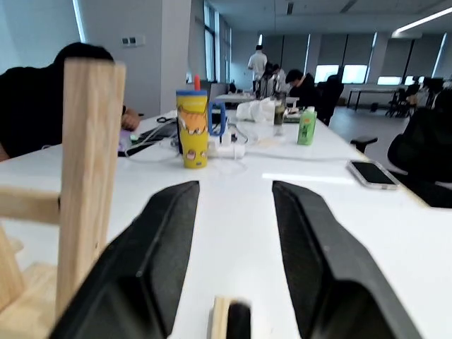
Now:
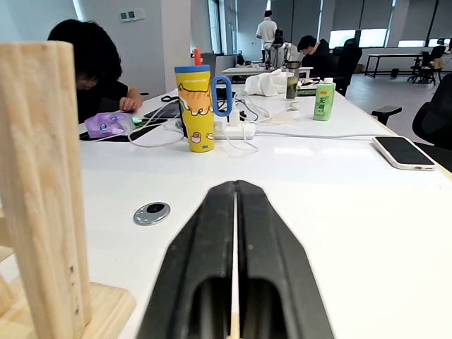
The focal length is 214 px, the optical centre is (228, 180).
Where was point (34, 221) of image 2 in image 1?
[83, 197]
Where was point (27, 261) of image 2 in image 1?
[70, 231]
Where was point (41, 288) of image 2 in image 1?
[75, 255]
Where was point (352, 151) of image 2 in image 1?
[329, 172]
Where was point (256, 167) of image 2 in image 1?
[245, 182]
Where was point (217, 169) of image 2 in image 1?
[210, 182]
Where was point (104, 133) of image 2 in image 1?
hidden
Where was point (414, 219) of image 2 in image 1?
[377, 228]
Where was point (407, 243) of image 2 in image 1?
[370, 245]
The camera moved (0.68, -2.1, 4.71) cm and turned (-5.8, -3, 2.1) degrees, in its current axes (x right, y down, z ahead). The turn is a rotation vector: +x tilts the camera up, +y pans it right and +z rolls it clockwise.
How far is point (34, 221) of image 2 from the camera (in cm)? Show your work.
Match in image 1: (83, 197)
Lens distortion: small
With the camera's turn undone = (83, 197) rotated by (5.8, 3, -2.1) degrees = (100, 180)
Shift in x = 100 - 34 = 66 px
Pixels from centre = 100 - 228 = -128 px
Depth = (focal length * move right - pixels from centre * move ahead) / shift = (214 * 0.68 - (-128) * 4.71) / 66 = (145.52 - (-602.88)) / 66 = 748.4 / 66 = 11.3 cm
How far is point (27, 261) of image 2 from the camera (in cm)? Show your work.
Match in image 1: (70, 231)
Lens distortion: small
With the camera's turn undone = (70, 231) rotated by (5.8, 3, -2.1) degrees = (91, 212)
Shift in x = 91 - 27 = 64 px
Pixels from centre = 91 - 228 = -137 px
Depth = (focal length * move right - pixels from centre * move ahead) / shift = (214 * 0.68 - (-137) * 4.71) / 64 = (145.52 - (-645.27)) / 64 = 790.79 / 64 = 12.4 cm
